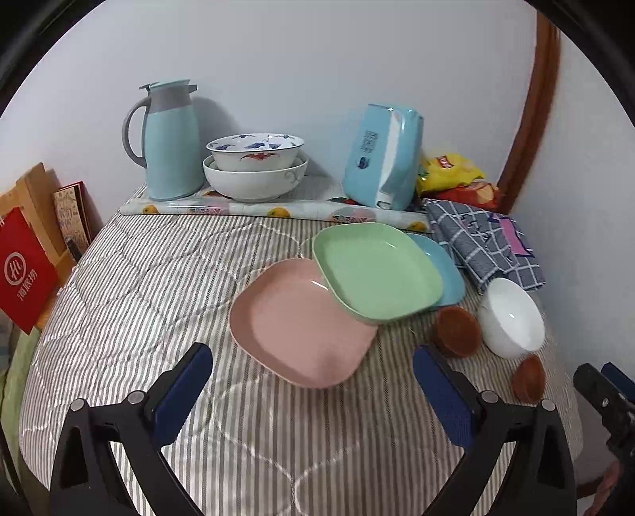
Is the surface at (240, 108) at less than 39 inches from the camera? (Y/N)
Y
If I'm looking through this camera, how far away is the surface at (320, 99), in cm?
About 41.7 centimetres.
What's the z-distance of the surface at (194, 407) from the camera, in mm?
I'd estimate 190 millimetres.
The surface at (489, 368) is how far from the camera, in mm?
Looks like 246 millimetres.
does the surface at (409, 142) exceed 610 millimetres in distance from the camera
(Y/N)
N
